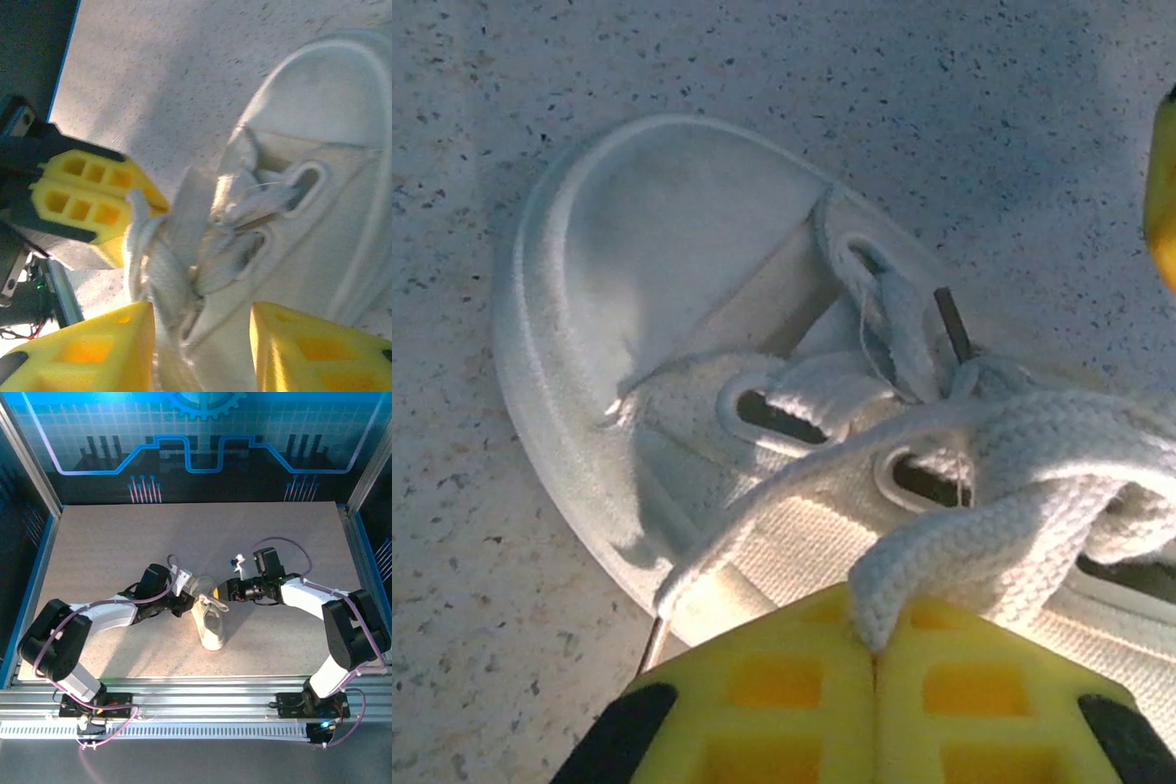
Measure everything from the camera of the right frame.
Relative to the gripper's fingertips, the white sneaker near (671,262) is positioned 0.038m to the left, 0.041m up and 0.048m forward.
